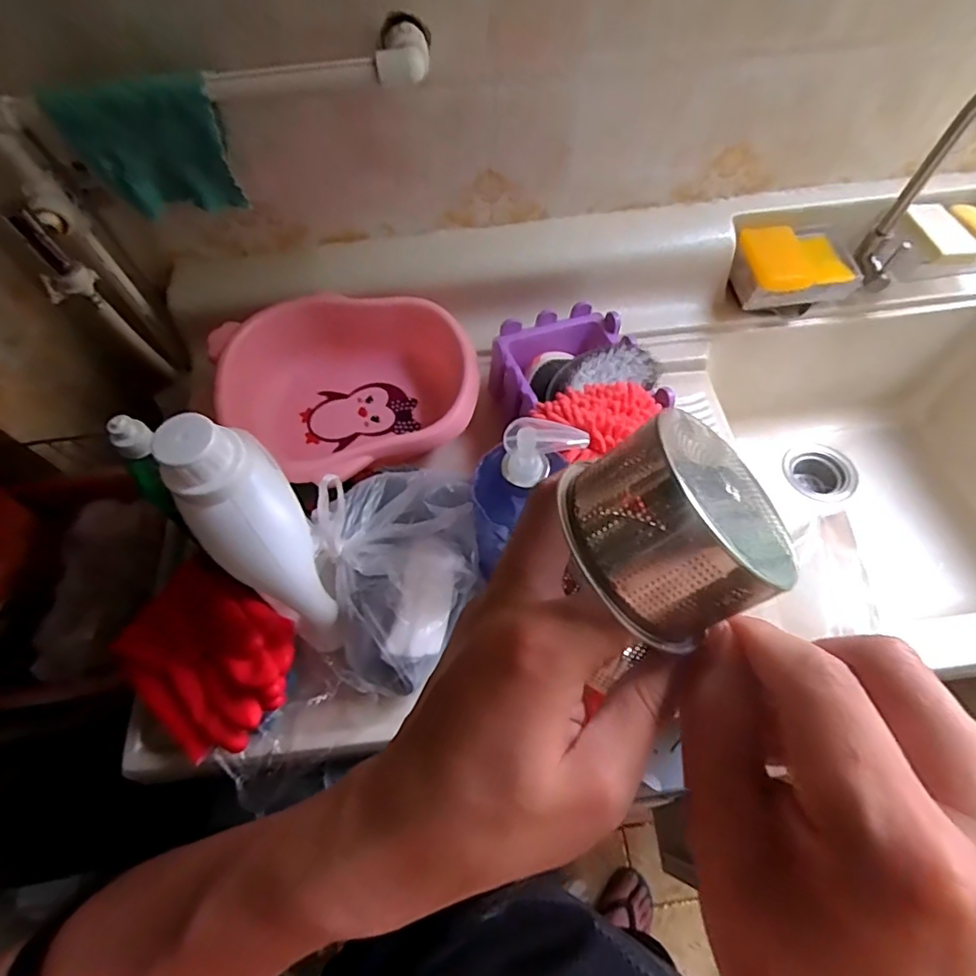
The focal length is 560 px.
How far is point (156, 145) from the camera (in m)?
0.533
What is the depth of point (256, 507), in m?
0.423
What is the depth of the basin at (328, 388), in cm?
66.9
